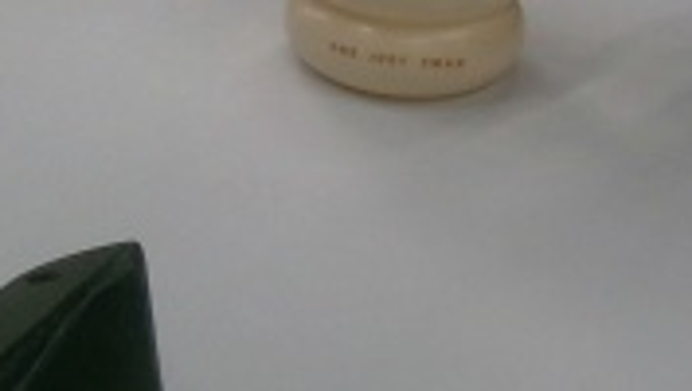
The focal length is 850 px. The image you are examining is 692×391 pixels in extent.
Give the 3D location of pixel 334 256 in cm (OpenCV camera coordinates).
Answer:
(-0.2, 1.9, 26.3)

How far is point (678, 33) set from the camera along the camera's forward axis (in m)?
0.42

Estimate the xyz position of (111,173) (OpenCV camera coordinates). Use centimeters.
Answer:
(-7.7, -0.7, 29.9)

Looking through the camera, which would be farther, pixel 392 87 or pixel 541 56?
pixel 541 56

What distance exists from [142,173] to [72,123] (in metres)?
0.04

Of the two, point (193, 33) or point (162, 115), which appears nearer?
point (162, 115)

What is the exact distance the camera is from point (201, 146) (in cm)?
31.5

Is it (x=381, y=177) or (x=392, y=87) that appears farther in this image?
(x=392, y=87)

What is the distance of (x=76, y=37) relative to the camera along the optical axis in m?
0.39

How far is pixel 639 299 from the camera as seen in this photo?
24.7cm

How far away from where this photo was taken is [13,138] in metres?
0.32

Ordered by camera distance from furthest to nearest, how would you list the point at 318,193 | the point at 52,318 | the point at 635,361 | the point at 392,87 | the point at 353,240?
the point at 392,87
the point at 318,193
the point at 353,240
the point at 635,361
the point at 52,318

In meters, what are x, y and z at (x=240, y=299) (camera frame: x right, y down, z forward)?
(-0.029, 0.029, 0.247)

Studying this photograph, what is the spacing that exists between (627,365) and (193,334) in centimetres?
11.8

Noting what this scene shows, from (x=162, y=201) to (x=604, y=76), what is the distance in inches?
8.04

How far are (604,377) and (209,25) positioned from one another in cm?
25.7

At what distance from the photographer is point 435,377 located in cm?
22.1

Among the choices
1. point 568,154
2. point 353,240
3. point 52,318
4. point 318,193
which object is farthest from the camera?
point 568,154

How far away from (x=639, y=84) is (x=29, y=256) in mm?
256

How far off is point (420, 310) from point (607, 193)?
0.310 ft

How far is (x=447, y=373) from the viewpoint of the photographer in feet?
0.73

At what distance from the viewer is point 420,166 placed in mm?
308

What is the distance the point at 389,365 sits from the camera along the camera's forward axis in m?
0.23
